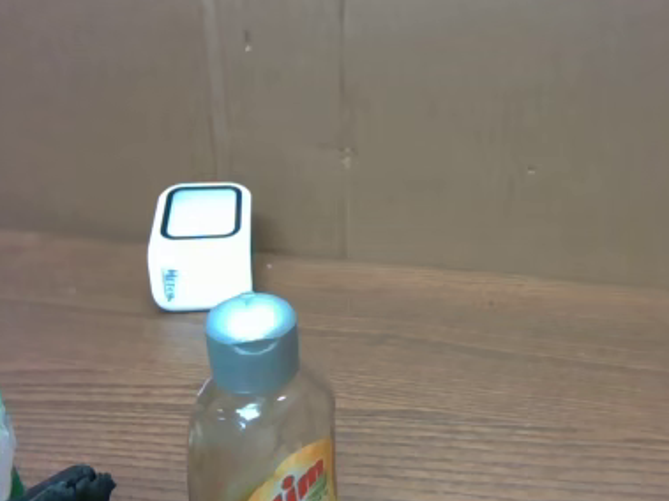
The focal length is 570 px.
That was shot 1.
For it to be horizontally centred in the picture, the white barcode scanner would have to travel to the right.
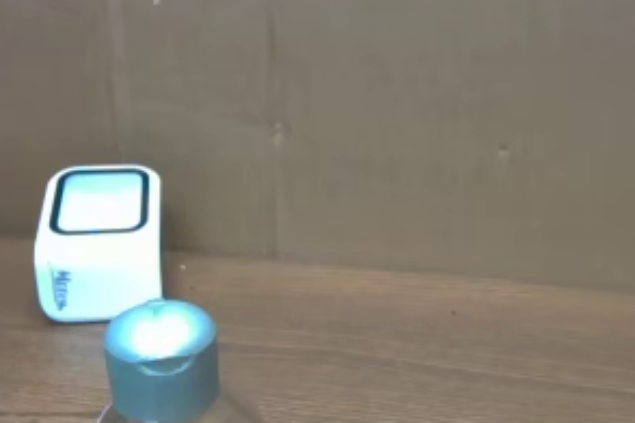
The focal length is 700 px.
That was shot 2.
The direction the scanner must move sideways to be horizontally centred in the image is right.
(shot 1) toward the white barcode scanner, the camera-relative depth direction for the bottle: farther
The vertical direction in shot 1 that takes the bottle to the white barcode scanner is up.
